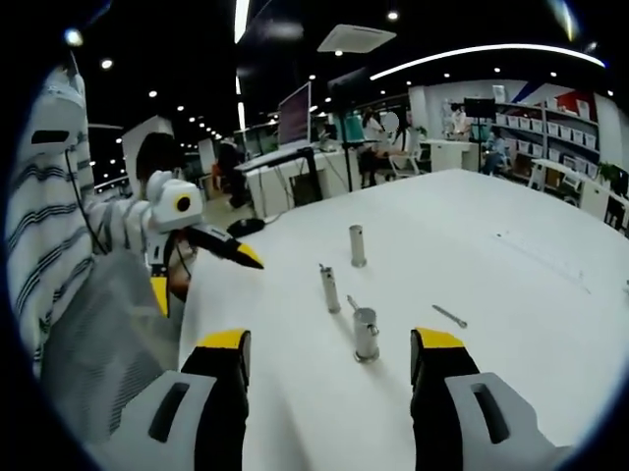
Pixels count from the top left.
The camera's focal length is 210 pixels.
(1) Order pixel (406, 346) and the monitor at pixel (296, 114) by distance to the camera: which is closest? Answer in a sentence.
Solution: For pixel (406, 346) versus the monitor at pixel (296, 114), closer to the camera is pixel (406, 346).
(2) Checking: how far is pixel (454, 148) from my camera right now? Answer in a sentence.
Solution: Pixel (454, 148) has a depth from the camera of 104.1 inches.
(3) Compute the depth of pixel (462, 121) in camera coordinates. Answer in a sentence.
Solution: The scene depth at pixel (462, 121) is 120.2 inches.
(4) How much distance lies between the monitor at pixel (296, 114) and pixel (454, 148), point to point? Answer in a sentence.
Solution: The monitor at pixel (296, 114) and pixel (454, 148) are 121.8 inches apart.
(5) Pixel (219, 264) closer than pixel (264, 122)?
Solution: yes
